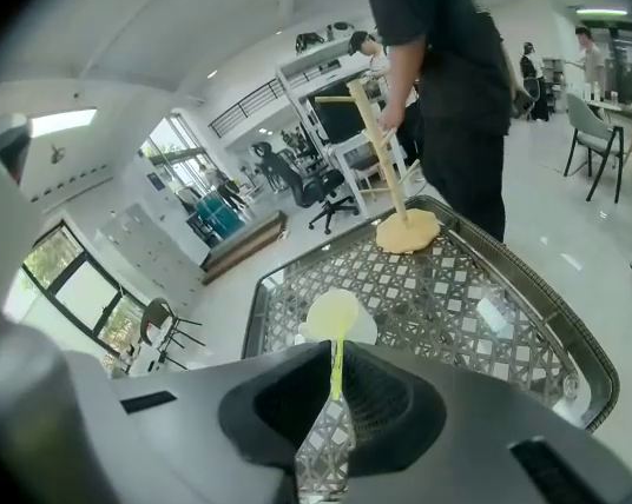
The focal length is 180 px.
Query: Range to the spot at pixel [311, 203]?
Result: 1.87 metres
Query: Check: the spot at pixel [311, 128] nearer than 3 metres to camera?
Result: yes
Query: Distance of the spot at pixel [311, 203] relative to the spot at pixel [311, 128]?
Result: 0.93 metres
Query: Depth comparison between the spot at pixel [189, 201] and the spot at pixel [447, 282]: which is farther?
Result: the spot at pixel [189, 201]
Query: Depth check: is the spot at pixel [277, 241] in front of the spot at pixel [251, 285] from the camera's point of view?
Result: no
